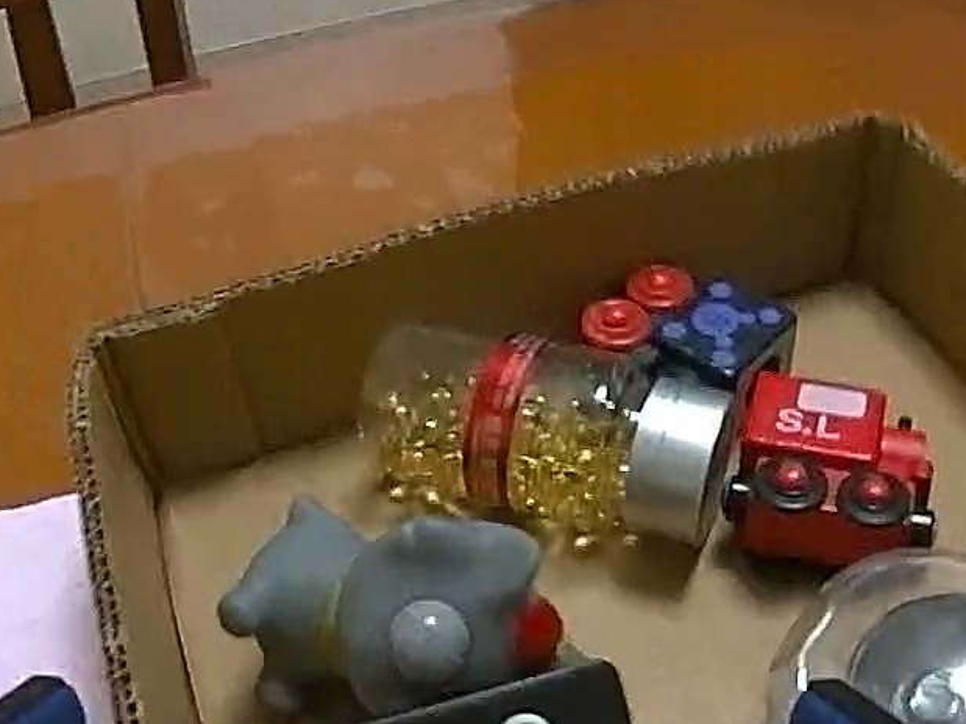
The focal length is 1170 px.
### To pick up the grey toy animal at [429, 610], how wide is it across in centimetres?
Approx. 3.8 centimeters

### how long is the grey toy animal at [429, 610]
(Unit: centimetres)
Approx. 7.4 centimeters

